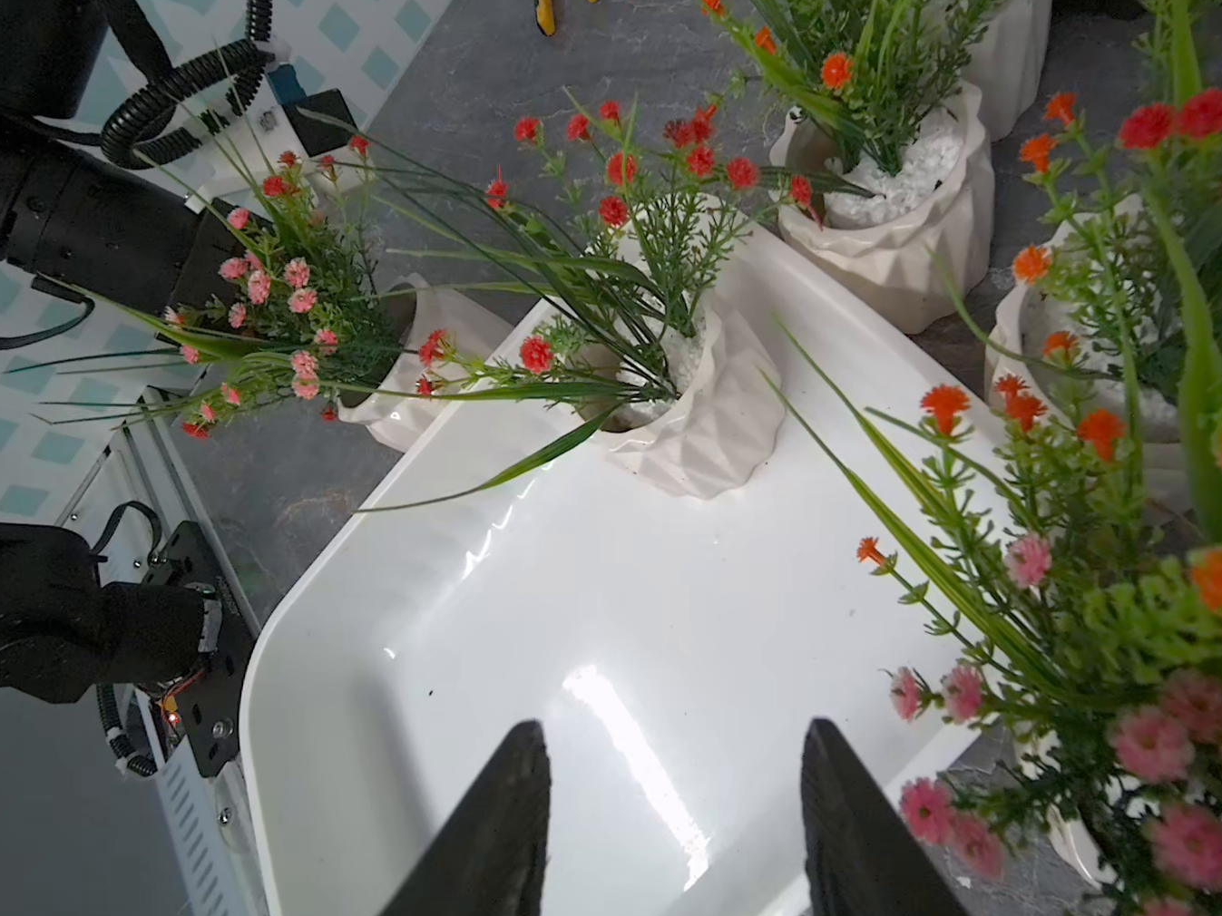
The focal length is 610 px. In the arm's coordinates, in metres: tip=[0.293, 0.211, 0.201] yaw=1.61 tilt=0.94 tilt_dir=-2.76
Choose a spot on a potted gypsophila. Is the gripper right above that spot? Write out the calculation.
Potted gypsophila: pixel (1208, 142)
Where the gripper would land: (871, 728)
Offset right in the picture ≈ 0.101 m
Offset up in the picture ≈ 0.105 m
Picture right, in the arm's axes = (cos(yaw), sin(yaw)) = (cos(1.61), sin(1.61)) = (-0.039, 0.999)
Picture up, in the arm's axes = (-sin(yaw), cos(yaw)) = (-0.999, -0.039)
Move = offset right × picture right + offset up × picture up = 0.101 × (-0.039, 0.999) + 0.105 × (-0.999, -0.039) = (-0.109, 0.097) m
Target = tip + move = (0.293, 0.211) + (-0.109, 0.097) = (0.184, 0.308) m
Length of the move = √((-0.109)² + 0.097²) = 0.146 m
Lined up (within 0.02 m)? 0.146 ≥ 0.02, so no
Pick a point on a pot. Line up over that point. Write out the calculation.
Pot: pixel (882, 260)
Where the gripper would land: (871, 728)
Offset right in the picture ≈ 0.033 m
Offset up in the picture ≈ 0.162 m
Picture right, in the arm's axes = (cos(yaw), sin(yaw)) = (cos(1.61), sin(1.61)) = (-0.039, 0.999)
Picture up, in the arm's axes = (-sin(yaw), cos(yaw)) = (-0.999, -0.039)
Move = offset right × picture right + offset up × picture up = 0.033 × (-0.039, 0.999) + 0.162 × (-0.999, -0.039) = (-0.163, 0.027) m
Target = tip + move = (0.293, 0.211) + (-0.163, 0.027) = (0.130, 0.238) m
Length of the move = √((-0.163)² + 0.027²) = 0.165 m
Lined up before moving (within 0.02 m)? 0.165 ≥ 0.02, so no
